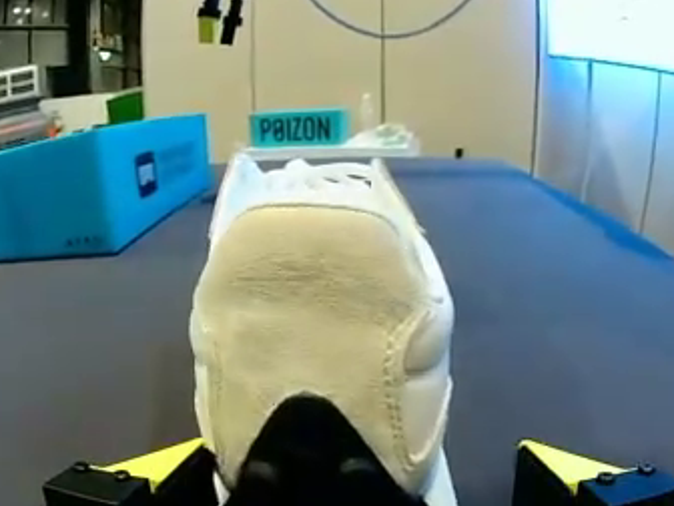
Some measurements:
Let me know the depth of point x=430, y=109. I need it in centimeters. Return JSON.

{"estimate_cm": 211.2}

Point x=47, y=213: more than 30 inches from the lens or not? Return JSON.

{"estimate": false}

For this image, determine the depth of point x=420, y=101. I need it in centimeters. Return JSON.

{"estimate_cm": 211.5}

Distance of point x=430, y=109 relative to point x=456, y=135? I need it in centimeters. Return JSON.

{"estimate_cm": 19.4}

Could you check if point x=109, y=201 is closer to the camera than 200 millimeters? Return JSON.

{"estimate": false}

